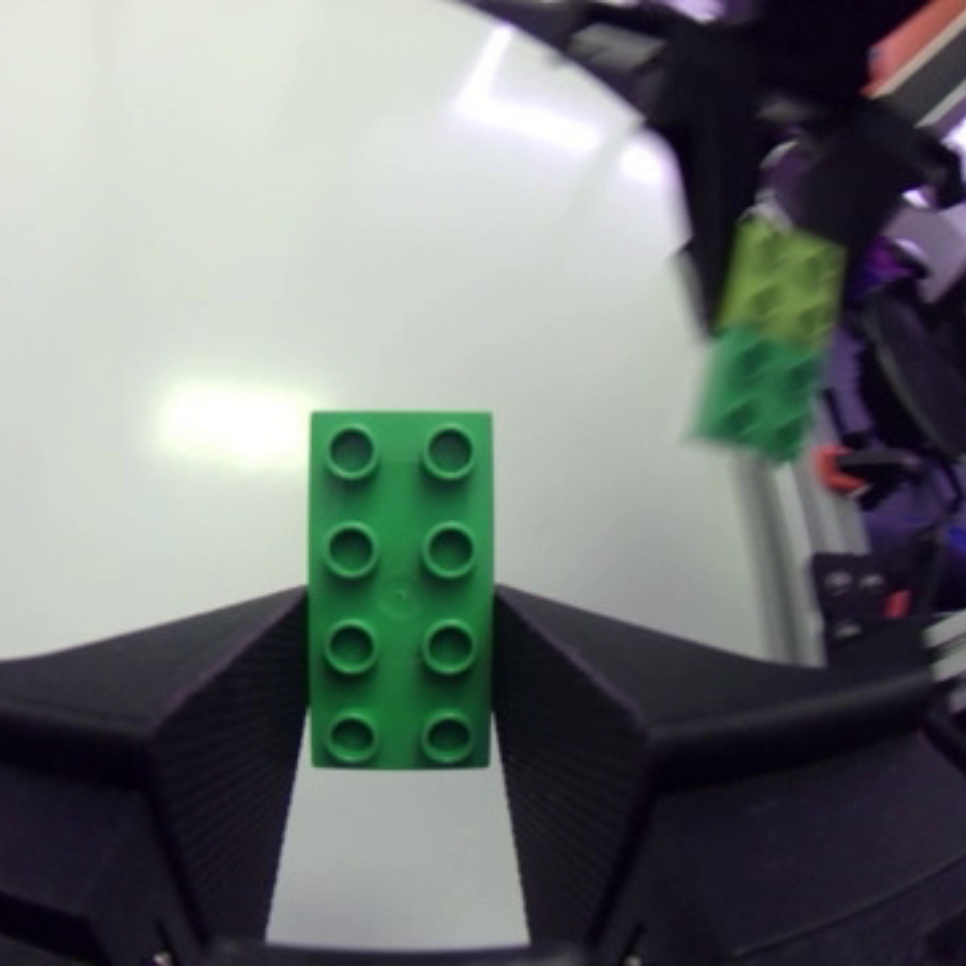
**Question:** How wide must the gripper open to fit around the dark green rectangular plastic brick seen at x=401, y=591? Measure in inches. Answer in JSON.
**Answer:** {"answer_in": 1.2}

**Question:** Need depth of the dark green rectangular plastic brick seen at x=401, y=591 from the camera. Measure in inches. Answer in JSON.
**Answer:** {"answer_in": 3.9}

